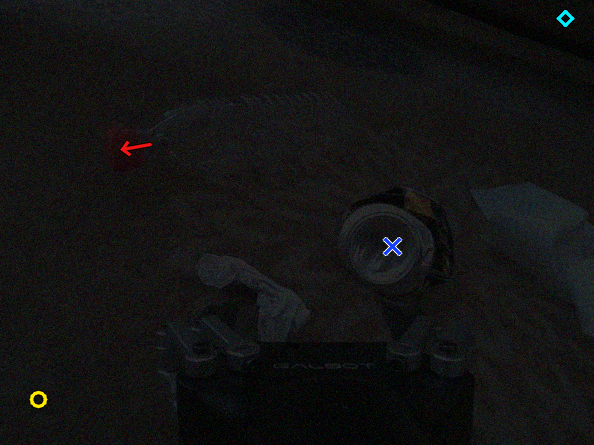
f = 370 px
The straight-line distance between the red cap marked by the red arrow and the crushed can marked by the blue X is 19.6 cm.
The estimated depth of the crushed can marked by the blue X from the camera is 24.8 cm.
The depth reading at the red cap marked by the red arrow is 25.3 cm.
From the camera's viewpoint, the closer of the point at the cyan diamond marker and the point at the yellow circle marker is the point at the yellow circle marker.
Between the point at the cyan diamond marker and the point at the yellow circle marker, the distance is 198.6 cm.
